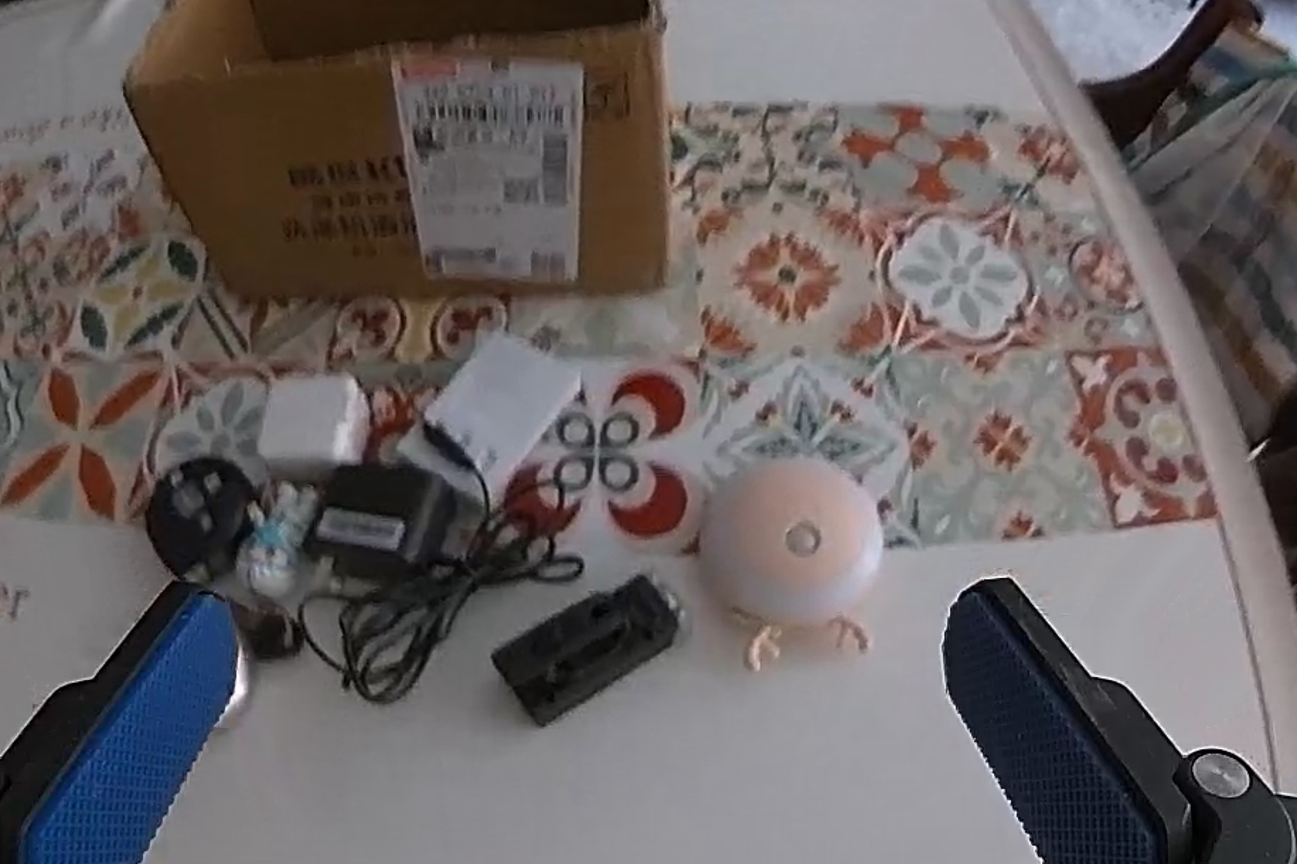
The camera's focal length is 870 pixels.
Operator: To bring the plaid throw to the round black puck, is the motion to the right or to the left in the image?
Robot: Left
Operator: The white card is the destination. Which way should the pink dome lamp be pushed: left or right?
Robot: Left
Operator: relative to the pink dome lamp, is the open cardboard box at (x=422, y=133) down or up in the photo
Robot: Up
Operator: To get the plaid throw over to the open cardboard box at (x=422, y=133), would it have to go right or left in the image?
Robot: Left
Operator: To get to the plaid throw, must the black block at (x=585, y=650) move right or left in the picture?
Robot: Right
